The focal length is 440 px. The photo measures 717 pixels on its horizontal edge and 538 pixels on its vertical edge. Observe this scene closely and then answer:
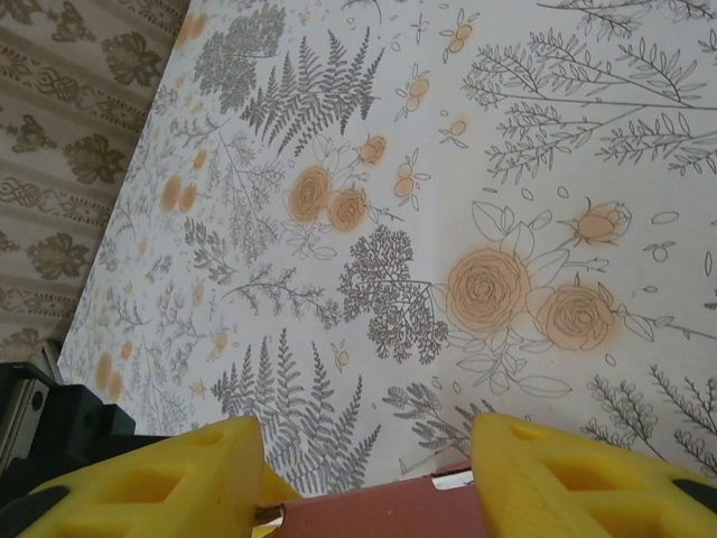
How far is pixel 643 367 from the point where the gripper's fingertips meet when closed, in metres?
0.118

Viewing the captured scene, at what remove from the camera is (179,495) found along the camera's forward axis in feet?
0.201

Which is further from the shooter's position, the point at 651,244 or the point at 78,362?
the point at 78,362

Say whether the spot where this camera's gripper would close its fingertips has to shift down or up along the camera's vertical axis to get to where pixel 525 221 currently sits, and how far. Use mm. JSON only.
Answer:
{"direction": "up", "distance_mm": 57}

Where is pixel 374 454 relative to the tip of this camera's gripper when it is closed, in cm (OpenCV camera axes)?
(0.5, 5.9, 12.9)

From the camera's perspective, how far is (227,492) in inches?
2.86

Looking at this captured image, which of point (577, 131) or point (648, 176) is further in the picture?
point (577, 131)

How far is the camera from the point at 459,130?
0.230m

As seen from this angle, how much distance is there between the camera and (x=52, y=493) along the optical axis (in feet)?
0.203

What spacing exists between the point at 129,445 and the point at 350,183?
0.623 ft

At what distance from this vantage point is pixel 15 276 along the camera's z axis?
565 mm

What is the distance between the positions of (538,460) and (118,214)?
57.1 cm

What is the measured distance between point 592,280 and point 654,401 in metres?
0.048

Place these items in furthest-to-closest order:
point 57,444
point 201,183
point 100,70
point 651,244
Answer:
point 100,70 → point 201,183 → point 651,244 → point 57,444

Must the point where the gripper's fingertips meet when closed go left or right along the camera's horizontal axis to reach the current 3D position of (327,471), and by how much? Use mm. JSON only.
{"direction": "left", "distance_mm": 20}

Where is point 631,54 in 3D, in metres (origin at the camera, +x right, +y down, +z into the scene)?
(0.113, -0.090, 0.182)

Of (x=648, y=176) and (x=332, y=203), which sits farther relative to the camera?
(x=332, y=203)

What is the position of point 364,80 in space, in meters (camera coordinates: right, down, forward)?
(0.002, -0.124, 0.287)

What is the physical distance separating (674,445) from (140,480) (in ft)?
0.533

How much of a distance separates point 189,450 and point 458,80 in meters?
0.226

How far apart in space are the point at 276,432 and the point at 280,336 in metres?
0.059

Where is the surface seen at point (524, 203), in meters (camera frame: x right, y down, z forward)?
(0.074, -0.030, 0.198)

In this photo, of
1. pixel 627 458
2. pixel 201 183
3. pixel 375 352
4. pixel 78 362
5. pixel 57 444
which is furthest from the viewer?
pixel 78 362

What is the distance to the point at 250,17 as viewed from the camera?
1.359 feet

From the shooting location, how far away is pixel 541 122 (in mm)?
201

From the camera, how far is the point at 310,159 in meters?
0.306

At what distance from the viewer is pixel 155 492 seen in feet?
0.240
